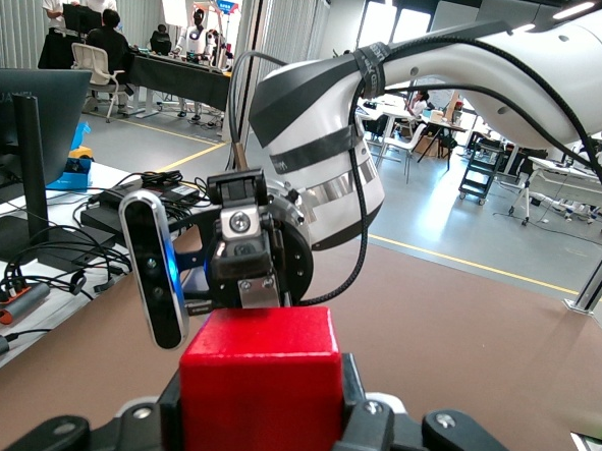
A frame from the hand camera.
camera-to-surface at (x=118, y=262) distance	0.90m.
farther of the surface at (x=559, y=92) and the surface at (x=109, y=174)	The surface at (x=109, y=174).
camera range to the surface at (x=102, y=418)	0.54m.
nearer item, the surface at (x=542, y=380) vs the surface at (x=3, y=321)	The surface at (x=3, y=321).
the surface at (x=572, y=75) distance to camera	0.38m.
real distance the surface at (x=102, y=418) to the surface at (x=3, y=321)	0.29m.
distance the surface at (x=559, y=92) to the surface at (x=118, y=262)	0.87m.
